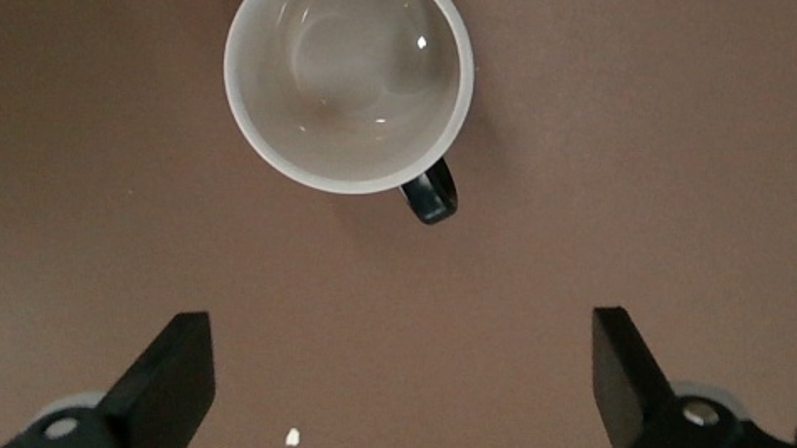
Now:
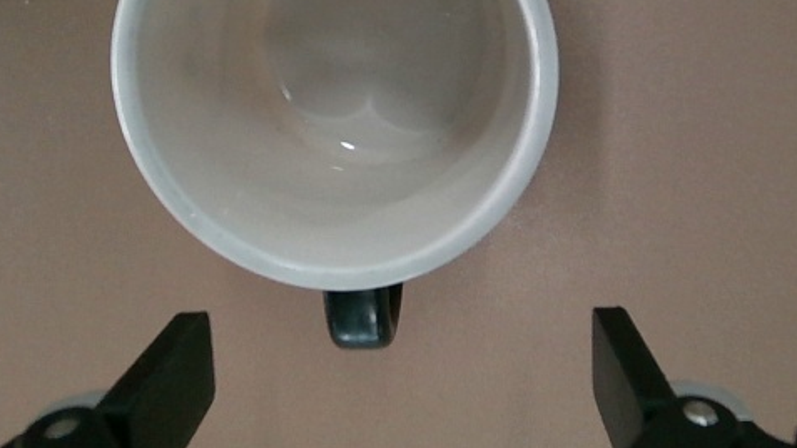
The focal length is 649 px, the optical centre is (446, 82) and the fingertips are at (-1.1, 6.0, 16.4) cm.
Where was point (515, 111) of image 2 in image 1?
[457, 57]
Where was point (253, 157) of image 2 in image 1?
[330, 145]
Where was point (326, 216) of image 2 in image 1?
[384, 155]
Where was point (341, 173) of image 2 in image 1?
[382, 139]
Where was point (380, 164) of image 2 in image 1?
[406, 122]
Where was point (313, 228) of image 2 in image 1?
[379, 162]
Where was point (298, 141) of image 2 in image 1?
[352, 131]
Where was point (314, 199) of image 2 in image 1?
[374, 150]
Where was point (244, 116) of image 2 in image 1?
[313, 127]
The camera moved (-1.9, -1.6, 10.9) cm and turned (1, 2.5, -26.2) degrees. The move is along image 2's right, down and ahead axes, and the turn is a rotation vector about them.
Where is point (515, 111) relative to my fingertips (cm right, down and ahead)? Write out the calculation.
In image 1: (457, 57)
Lens distortion: small
Without the rotation = (457, 57) rotated by (-1, -2.5, 26.2) degrees = (437, 69)
Parallax in x = 437 − 515 = -78 px
Pixels from centre = 437 − 446 = -9 px
Depth = (focal length × move right − pixels from centre × move ahead) ÷ parallax = (649 × (-1.9) − (-9) × 10.9) ÷ (-78) = (-1233.1 − (-98.1)) ÷ (-78) = -1135 ÷ (-78) = 14.6 cm
Right of the camera = (x − centre x) × depth ÷ focal length = (515 − 446) × 14.6 ÷ 649 = 1.6 cm
Down from the camera = (y − centre y) × depth ÷ focal length = (111 − 82) × 14.6 ÷ 649 = 0.7 cm
Offset = (right, down, depth) − fingertips = (1.6, 0.7, 14.6) − (-1.1, 6.0, 16.4) = (2.7, -5.3, -1.8) cm
If I closed now, would that point be between the fingertips? no
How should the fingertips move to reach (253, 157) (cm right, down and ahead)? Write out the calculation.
In image 1: (330, 145)
Lens distortion: small
Without the rotation = (330, 145) rotated by (-1, -2.5, 26.2) degrees = (283, 92)
Parallax in y = 92 − 157 = -65 px
Pixels from centre = 92 − 82 = 10 px
Depth = (focal length × move down − pixels from centre × move ahead) ÷ parallax = (649 × (-1.6) − 10 × 10.9) ÷ (-65) = (-1038.4 − 109) ÷ (-65) = -1147.4 ÷ (-65) = 17.7 cm
Right of the camera = (x − centre x) × depth ÷ focal length = (253 − 446) × 17.7 ÷ 649 = -5.3 cm
Down from the camera = (y − centre y) × depth ÷ focal length = (157 − 82) × 17.7 ÷ 649 = 2.0 cm
Offset = (right, down, depth) − fingertips = (-5.3, 2.0, 17.7) − (-1.1, 6.0, 16.4) = (-4.2, -4.0, 1.3) cm
If I closed now, would that point be between the fingertips? no
